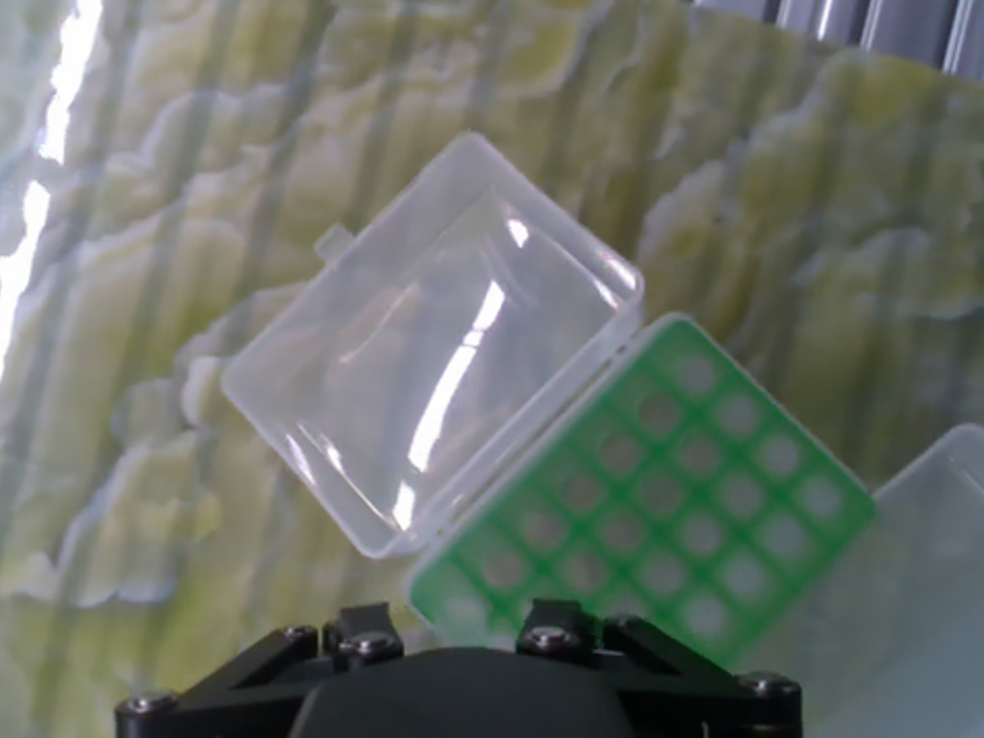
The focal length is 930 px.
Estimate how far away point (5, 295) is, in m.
0.416
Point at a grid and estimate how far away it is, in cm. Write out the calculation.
Position in the image: (679, 512)
Edges: (540, 450), (742, 650)
Apparent span = sqrt((742 - 540)^2 + (650 - 450)^2) = 284 px
Real span ≈ 8.5 cm
Distance from the camera = focal length * real span / apparent span = 930 * 8.5 / 284 = 27.8 cm
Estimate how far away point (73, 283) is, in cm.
41.6
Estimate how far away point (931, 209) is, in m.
0.418
